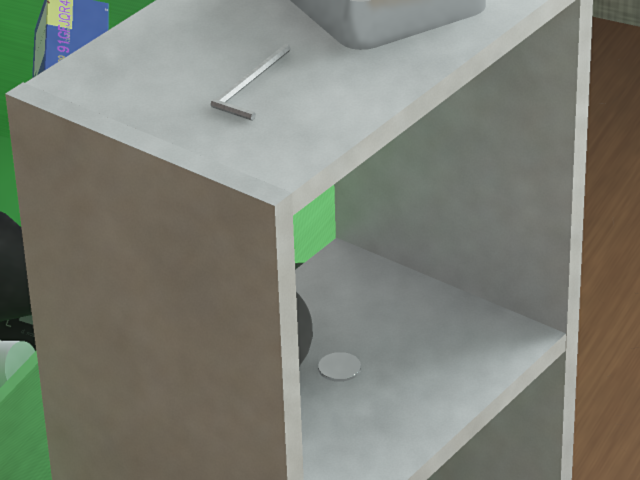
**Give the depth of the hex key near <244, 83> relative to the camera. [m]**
It's about 1.09 meters away.

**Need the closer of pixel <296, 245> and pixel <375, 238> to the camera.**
Pixel <375, 238> is closest.

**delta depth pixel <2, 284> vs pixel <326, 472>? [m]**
By about 0.29 meters.

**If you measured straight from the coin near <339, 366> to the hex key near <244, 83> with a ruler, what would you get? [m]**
~0.23 meters

